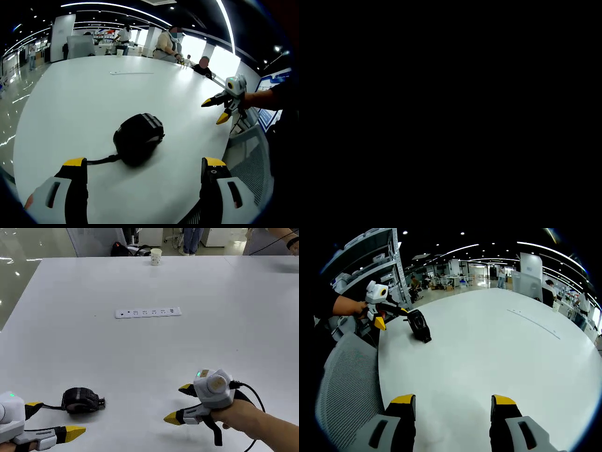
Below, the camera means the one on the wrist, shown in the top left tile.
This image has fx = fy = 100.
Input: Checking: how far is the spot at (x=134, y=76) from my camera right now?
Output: 0.517 metres
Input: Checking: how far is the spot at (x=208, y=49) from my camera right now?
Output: 3.437 metres
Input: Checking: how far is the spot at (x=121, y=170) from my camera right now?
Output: 0.156 metres
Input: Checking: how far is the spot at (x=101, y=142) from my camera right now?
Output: 0.187 metres
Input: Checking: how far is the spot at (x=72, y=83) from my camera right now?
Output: 0.329 metres
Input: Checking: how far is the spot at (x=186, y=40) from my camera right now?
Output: 3.954 metres
